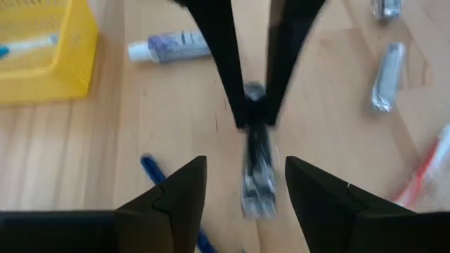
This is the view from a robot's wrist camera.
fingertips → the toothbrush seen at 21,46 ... 0.25 m.
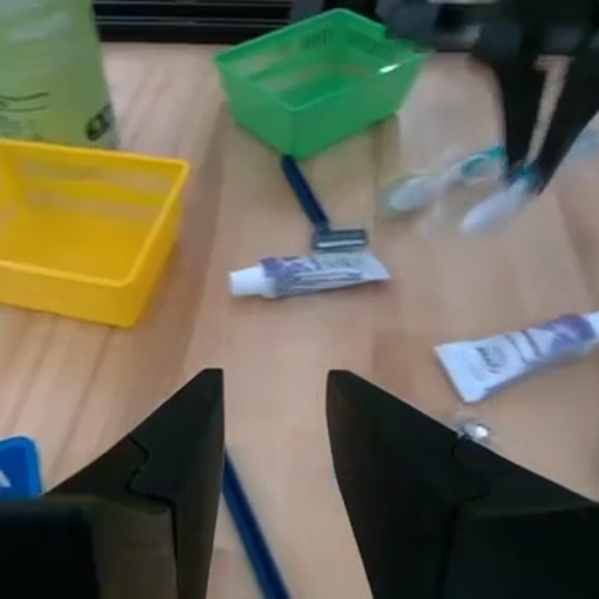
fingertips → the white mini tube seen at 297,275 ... 0.23 m.
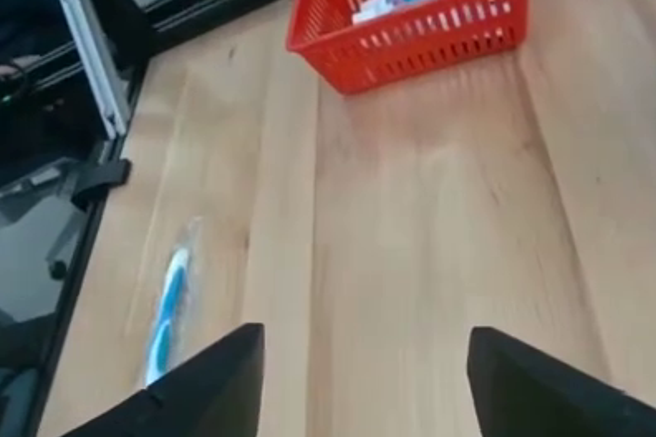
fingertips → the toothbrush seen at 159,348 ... 0.25 m.
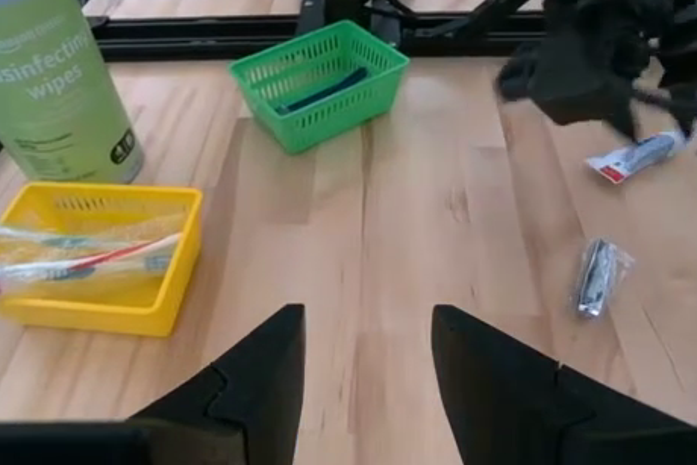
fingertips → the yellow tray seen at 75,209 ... 0.38 m.
